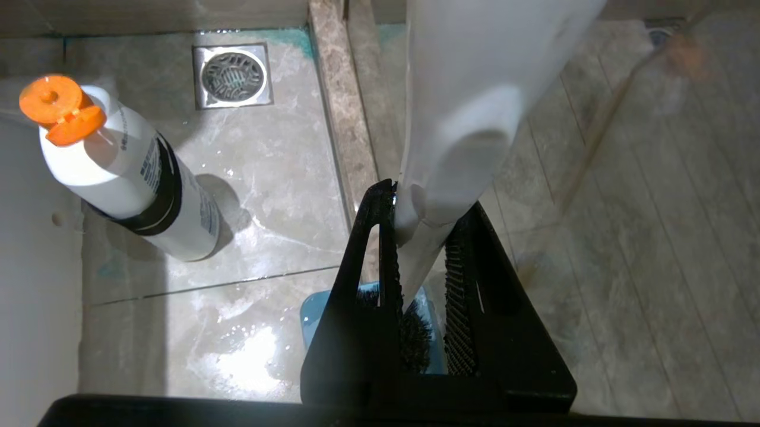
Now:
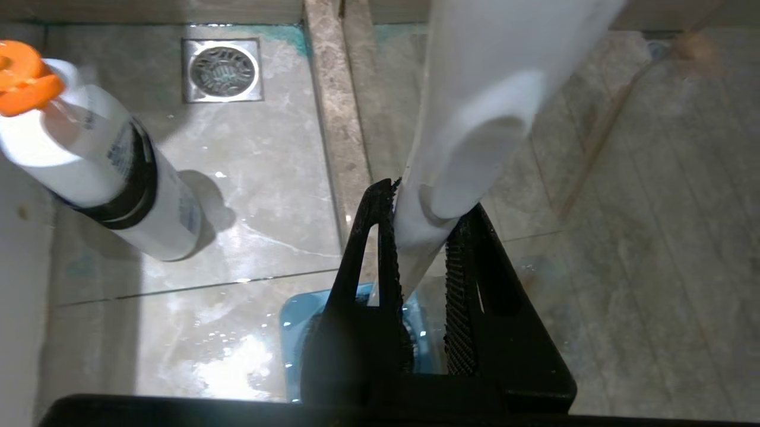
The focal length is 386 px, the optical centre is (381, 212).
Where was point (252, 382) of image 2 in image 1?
[273, 372]
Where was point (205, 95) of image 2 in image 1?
[217, 100]
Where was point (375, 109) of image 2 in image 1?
[380, 110]
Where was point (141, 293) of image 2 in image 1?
[167, 291]
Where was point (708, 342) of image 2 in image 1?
[706, 326]
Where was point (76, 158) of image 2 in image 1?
[113, 176]
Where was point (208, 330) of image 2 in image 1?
[230, 324]
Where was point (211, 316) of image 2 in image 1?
[233, 312]
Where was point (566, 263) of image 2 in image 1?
[568, 253]
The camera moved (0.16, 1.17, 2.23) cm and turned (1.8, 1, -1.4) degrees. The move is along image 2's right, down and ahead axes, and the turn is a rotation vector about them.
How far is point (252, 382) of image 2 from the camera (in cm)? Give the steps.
Same point in image 1: (273, 372)
Lens distortion: small
Without the rotation = (273, 372) rotated by (-1.8, -1, 1.4) degrees = (260, 384)
Shift in x = 260 - 252 = 8 px, too small to triangulate
Estimated depth ≈ 40.3 cm
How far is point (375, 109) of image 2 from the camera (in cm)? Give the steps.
Same point in image 1: (380, 110)
Lens distortion: small
Without the rotation = (380, 110) rotated by (-1.8, -1, 1.4) degrees = (376, 123)
Shift in y = 123 - 109 = 14 px
Pixels from centre = 123 - 212 = -89 px
Depth = (focal length · move down - pixels from centre · move ahead) / shift = (386 · 1.17 - (-89) · 2.23) / 14 = (451.62 - (-198.47)) / 14 = 650.09 / 14 = 46.4 cm
